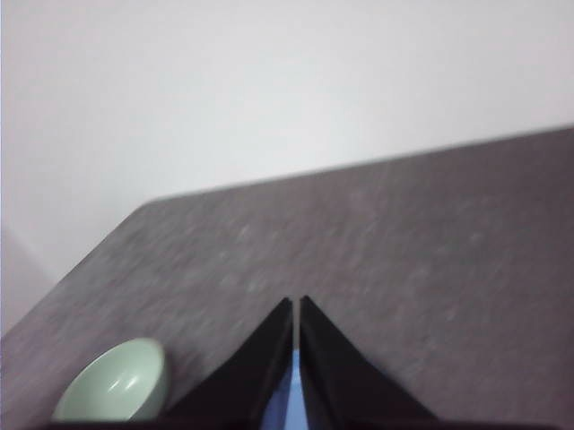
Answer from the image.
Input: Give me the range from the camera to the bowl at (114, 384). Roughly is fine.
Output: approx. 21 inches
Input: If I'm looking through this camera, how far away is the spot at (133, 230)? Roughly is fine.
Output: approx. 38 inches
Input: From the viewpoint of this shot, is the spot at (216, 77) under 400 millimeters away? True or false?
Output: false
